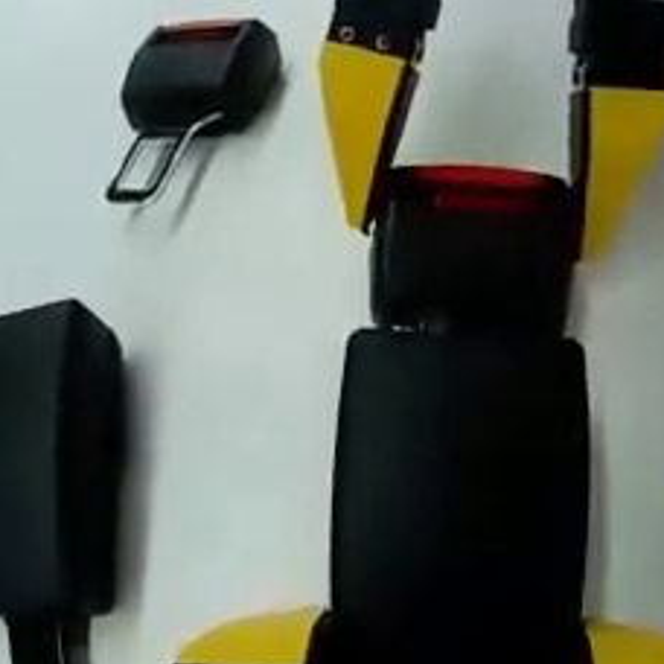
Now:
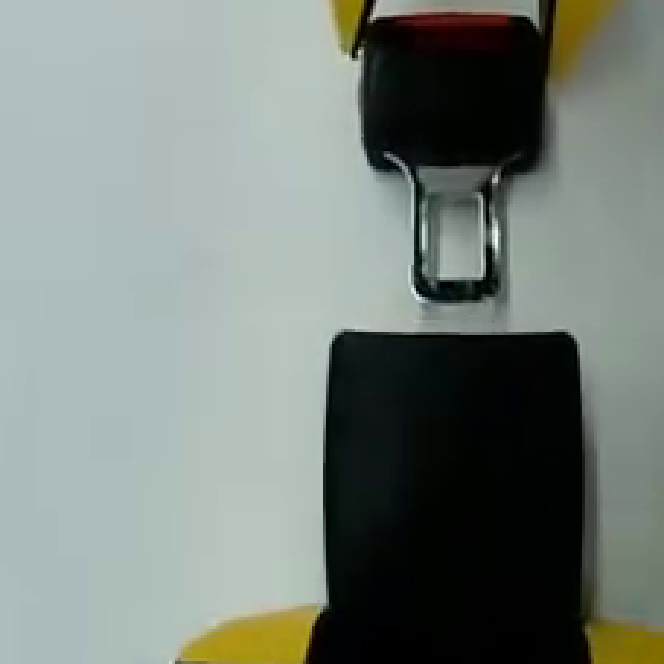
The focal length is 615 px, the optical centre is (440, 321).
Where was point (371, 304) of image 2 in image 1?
hidden
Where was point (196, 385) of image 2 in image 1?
out of view
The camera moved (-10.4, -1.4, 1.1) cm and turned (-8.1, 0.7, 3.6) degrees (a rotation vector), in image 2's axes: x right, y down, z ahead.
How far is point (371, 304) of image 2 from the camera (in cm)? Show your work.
Same point in image 1: hidden, so can't triangulate
Depth ≈ 15.8 cm
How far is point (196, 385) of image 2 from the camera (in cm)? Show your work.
Same point in image 1: out of view, so can't triangulate
Depth ≈ 15.0 cm
